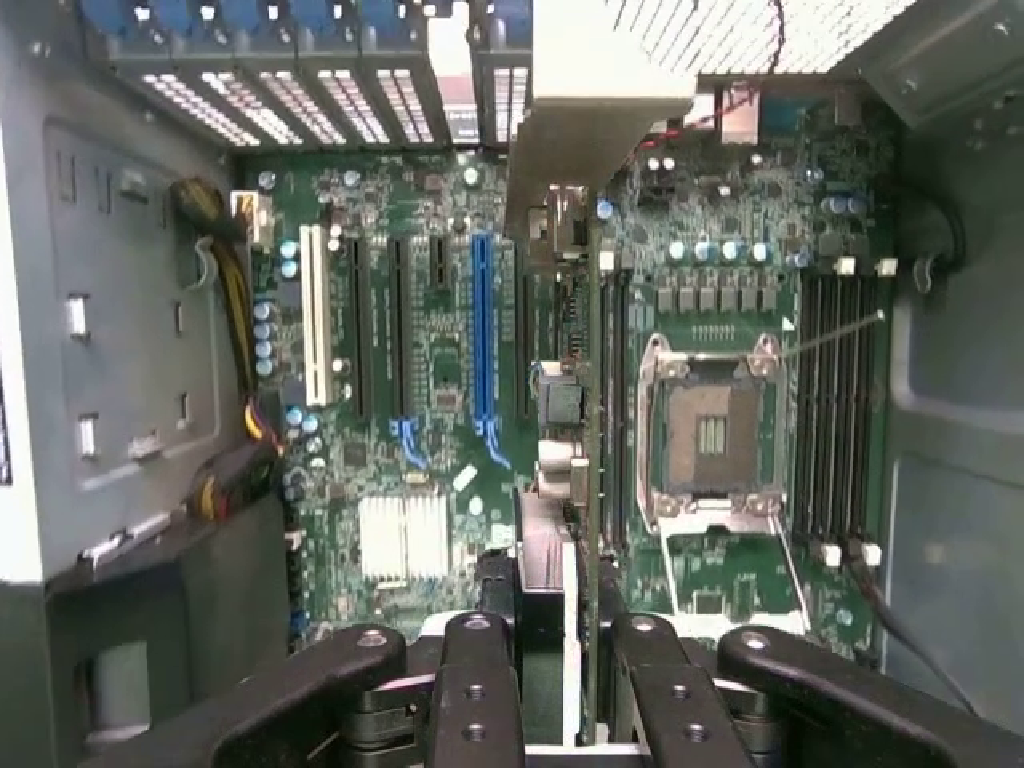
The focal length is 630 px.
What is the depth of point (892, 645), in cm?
32.2
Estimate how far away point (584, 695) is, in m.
0.116
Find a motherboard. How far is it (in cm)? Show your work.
Location: (407, 324)
Edge pixels: (258, 370), (884, 379)
Apparent span = √((884 − 258)² + (379 − 370)²) = 626 px
Real span ≈ 31.5 cm
Depth = focal length × real span ÷ apparent span = 630 × 31.5 ÷ 626 = 31.7 cm
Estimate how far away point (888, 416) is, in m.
0.321
